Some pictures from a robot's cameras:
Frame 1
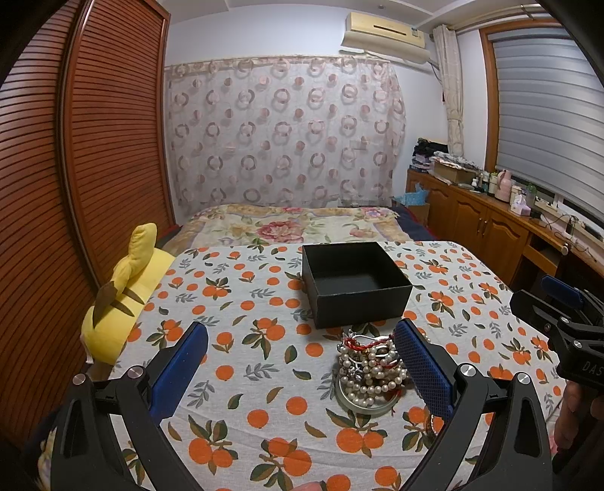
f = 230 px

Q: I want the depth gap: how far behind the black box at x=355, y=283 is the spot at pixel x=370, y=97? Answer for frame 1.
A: 1.38 metres
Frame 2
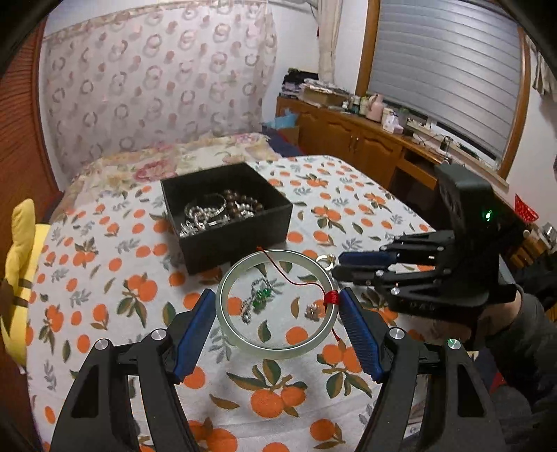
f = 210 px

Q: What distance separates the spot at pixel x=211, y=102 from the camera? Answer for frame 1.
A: 1.65 metres
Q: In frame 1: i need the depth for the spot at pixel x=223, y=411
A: 0.18 metres
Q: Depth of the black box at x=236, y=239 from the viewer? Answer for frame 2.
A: 0.22 metres
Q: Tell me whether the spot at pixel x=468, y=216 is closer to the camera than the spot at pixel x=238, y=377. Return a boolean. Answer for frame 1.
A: false
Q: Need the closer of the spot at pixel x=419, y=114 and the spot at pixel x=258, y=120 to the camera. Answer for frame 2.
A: the spot at pixel x=419, y=114
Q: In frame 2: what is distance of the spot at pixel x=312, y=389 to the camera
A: 0.15 metres
